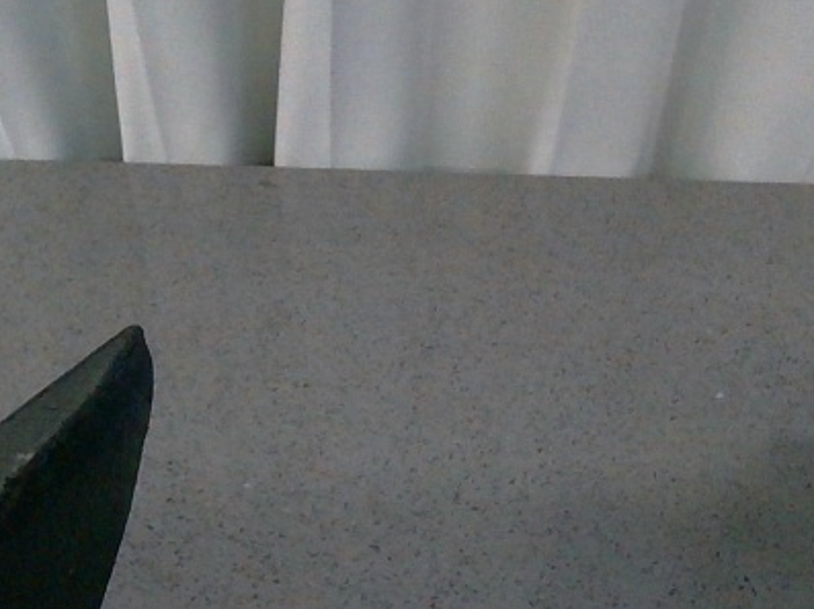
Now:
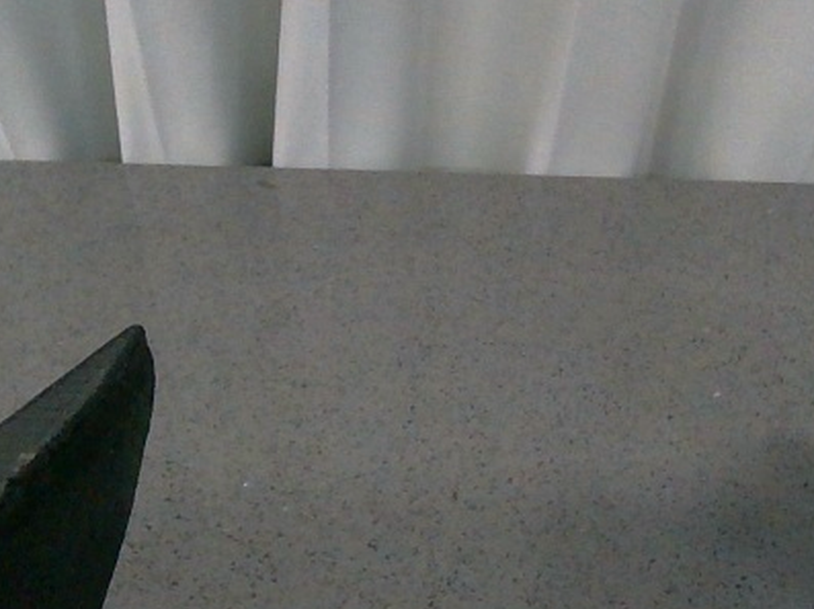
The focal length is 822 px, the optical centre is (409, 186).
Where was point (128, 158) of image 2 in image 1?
[129, 158]
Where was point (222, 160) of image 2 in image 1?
[223, 160]
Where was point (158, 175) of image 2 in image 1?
[160, 174]
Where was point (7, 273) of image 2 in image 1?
[8, 273]
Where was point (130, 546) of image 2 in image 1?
[131, 546]
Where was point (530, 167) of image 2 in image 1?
[532, 167]
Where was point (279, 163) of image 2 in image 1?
[281, 162]
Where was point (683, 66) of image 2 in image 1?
[686, 66]
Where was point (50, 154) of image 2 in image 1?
[51, 153]
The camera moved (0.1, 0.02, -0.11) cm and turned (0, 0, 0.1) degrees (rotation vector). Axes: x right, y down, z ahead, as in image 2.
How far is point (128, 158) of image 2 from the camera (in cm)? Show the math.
Match in image 1: (129, 158)
Lens distortion: small
Corrected for the turn = (129, 158) rotated by (0, 0, -0.1) degrees = (129, 158)
Parallax in x = 129 - 128 = 1 px, too small to triangulate
Depth ≈ 67.9 cm
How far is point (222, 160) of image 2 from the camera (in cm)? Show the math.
Match in image 1: (223, 160)
Lens distortion: small
Corrected for the turn = (223, 160) rotated by (0, 0, -0.1) degrees = (223, 160)
Parallax in x = 223 - 222 = 1 px, too small to triangulate
Depth ≈ 68.2 cm
